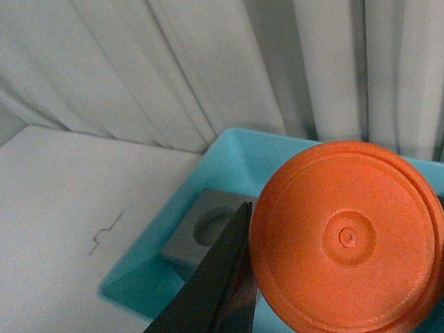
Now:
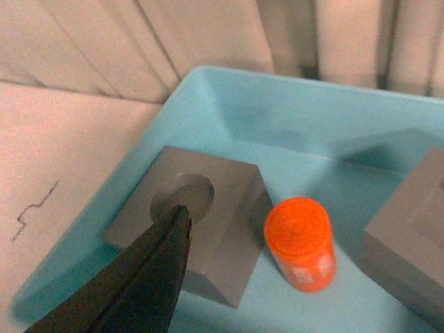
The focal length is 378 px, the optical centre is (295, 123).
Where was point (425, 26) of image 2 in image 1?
[386, 104]
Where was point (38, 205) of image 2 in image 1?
[108, 229]
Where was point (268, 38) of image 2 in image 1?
[280, 108]
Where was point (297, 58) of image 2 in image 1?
[302, 122]
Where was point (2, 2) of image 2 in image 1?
[96, 80]
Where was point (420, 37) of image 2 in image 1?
[384, 111]
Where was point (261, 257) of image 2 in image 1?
hidden
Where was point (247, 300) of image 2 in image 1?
[256, 305]
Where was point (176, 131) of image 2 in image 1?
[211, 176]
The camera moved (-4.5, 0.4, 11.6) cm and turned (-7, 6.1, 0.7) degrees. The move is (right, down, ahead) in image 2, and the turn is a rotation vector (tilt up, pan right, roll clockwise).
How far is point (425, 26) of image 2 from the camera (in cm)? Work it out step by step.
Same point in image 1: (386, 104)
Lens distortion: small
With the camera's turn undone = (386, 104) rotated by (7, -6.1, -0.7) degrees = (345, 57)
Parallax in x = 345 - 425 = -80 px
Pixels from centre = 345 - 295 = 50 px
Depth = (focal length * move right - pixels from centre * move ahead) / parallax = (378 * (-4.5) - 50 * 11.6) / (-80) = (-1701 - 580) / (-80) = -2281 / (-80) = 28.5 cm
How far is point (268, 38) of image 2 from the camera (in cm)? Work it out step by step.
Same point in image 1: (280, 108)
Lens distortion: small
With the camera's turn undone = (280, 108) rotated by (7, -6.1, -0.7) degrees = (238, 61)
Parallax in x = 238 - 268 = -30 px
Pixels from centre = 238 - 295 = -57 px
Depth = (focal length * move right - pixels from centre * move ahead) / parallax = (378 * (-4.5) - (-57) * 11.6) / (-30) = (-1701 - (-661.2)) / (-30) = -1039.8 / (-30) = 34.7 cm
